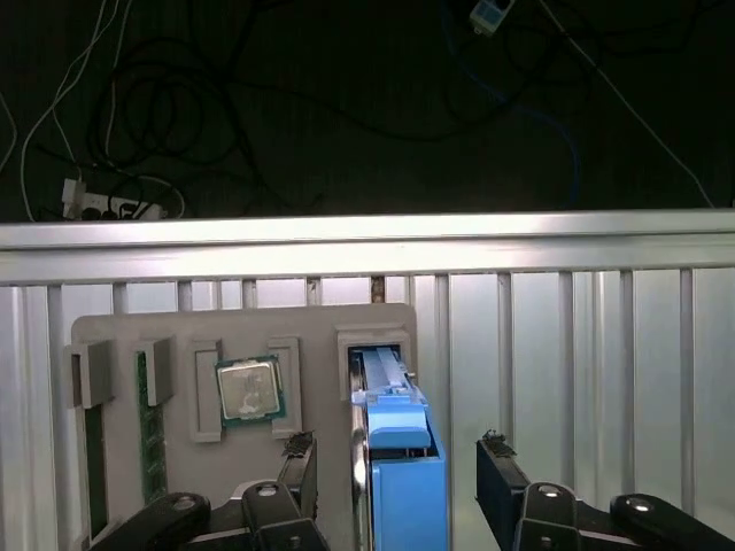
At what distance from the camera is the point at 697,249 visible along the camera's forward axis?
0.289 meters

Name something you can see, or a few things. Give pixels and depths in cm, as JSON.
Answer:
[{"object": "disk", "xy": [404, 488], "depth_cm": 12.5}]

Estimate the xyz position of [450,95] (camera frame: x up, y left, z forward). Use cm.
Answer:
(45.5, -20.5, 111.3)

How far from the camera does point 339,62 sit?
1100 mm

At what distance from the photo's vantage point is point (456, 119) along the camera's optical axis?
1116 mm

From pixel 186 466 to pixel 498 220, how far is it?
0.801 feet

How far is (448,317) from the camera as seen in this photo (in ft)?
0.936

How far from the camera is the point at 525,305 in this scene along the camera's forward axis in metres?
0.287

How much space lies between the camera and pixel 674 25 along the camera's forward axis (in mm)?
1127

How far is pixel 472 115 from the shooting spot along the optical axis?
3.665 feet

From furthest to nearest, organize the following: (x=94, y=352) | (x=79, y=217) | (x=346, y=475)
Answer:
(x=79, y=217), (x=346, y=475), (x=94, y=352)

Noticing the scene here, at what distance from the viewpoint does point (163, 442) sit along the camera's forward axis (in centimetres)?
27.1

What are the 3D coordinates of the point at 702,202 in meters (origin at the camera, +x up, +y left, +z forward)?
(0.200, -0.855, 1.146)

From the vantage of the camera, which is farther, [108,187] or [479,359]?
[108,187]

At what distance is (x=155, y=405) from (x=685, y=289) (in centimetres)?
33.6

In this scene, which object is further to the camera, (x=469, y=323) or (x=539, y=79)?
(x=539, y=79)

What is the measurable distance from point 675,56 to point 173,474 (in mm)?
1413

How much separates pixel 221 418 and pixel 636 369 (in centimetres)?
26.2
